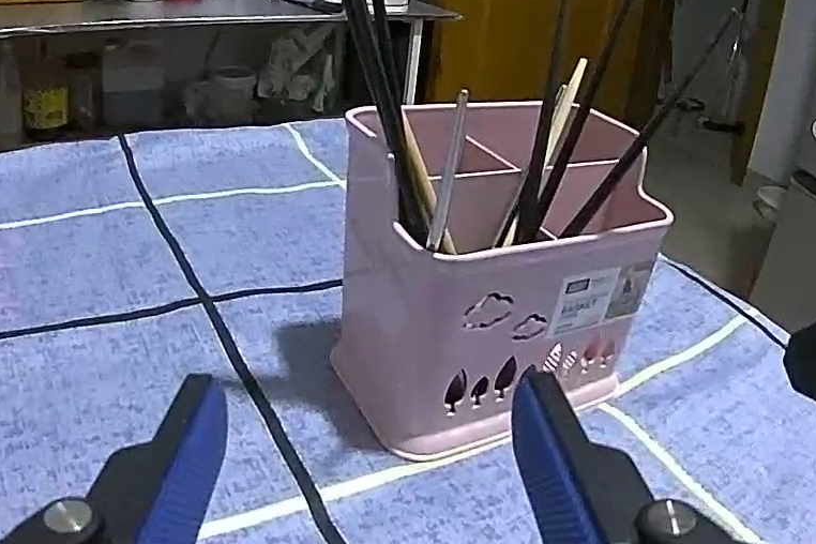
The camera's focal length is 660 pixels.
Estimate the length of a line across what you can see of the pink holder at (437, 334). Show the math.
Real size ≈ 17.6 cm
Opposite edges: (492, 439), (513, 102)
Size in the image = √((513 - 492)² + (439 - 102)²) = 338 px
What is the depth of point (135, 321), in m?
0.360
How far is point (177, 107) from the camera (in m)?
1.620
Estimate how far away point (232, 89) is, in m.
1.638
